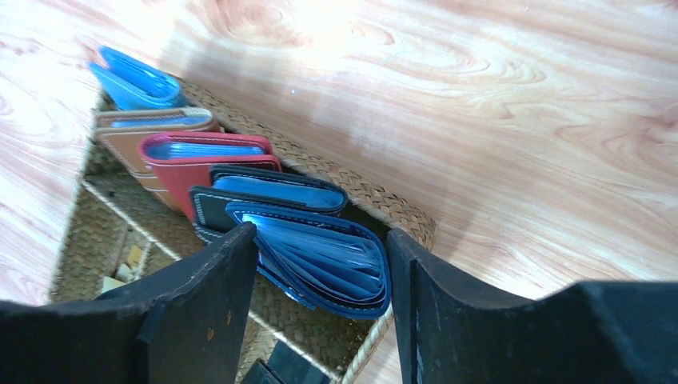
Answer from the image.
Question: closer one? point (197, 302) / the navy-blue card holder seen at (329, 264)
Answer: Point (197, 302)

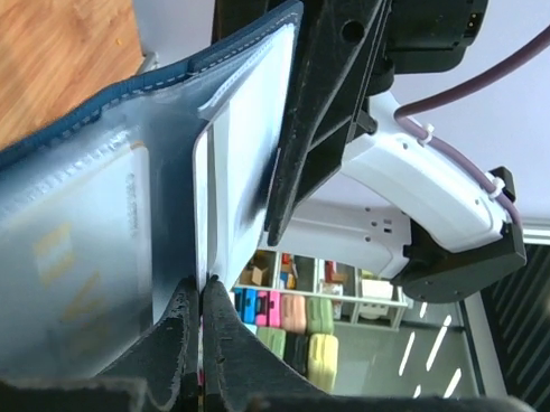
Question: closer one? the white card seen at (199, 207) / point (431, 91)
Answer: The white card seen at (199, 207)

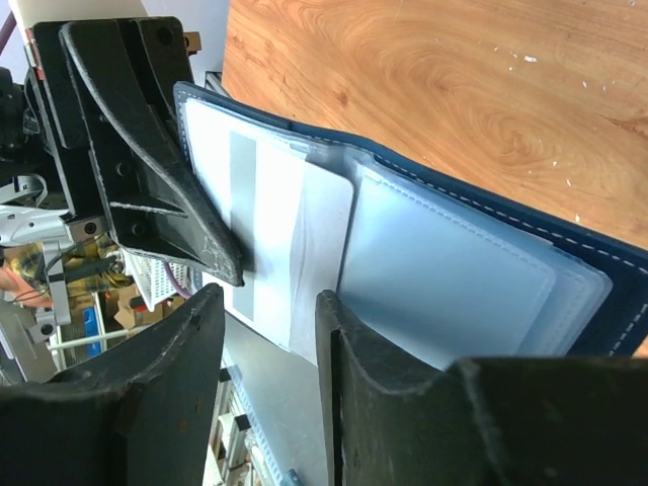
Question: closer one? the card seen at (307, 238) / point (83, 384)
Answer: Point (83, 384)

